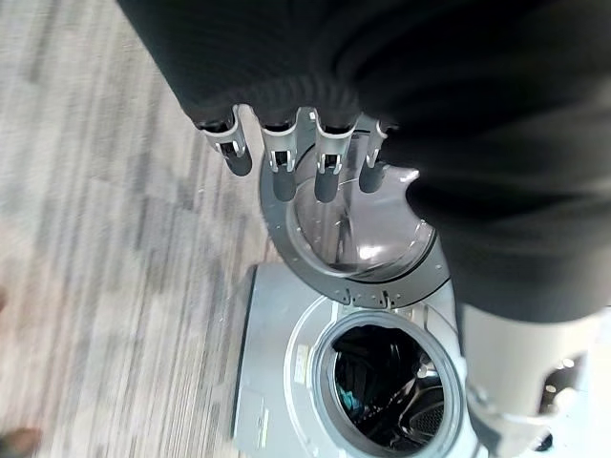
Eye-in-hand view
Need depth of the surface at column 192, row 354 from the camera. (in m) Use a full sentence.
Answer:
The depth of the surface at column 192, row 354 is 0.710 m.
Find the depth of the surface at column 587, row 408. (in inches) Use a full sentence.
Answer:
The surface at column 587, row 408 sits 19.1 in from the camera.
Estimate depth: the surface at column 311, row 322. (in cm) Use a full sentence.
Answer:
The camera is separated from the surface at column 311, row 322 by 71.6 cm.
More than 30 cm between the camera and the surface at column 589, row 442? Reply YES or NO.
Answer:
YES.
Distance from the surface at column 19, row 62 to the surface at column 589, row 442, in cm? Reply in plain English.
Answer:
Straight-line distance, the surface at column 589, row 442 to the surface at column 19, row 62: 109.7 cm.
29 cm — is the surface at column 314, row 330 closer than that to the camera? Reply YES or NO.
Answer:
NO.
